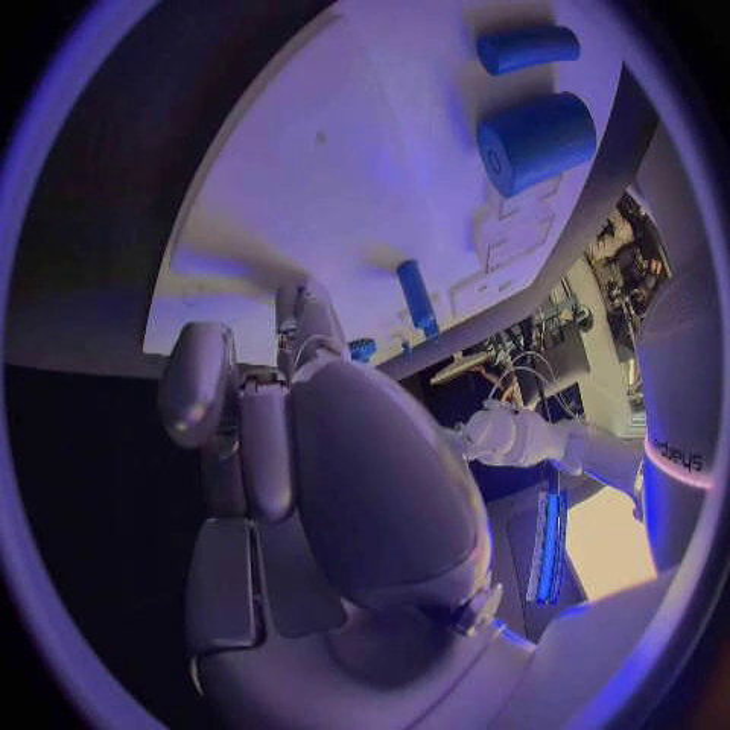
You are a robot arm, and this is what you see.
Operator: Work out which of the spot at (478,216) and the spot at (493,455) is closer to the camera.
Robot: The spot at (478,216).
Operator: Range to the spot at (244,279)?
Robot: 10.6 cm.
Operator: Checking: how far is the spot at (342,234) from my camera right now?
Robot: 10.7 cm.
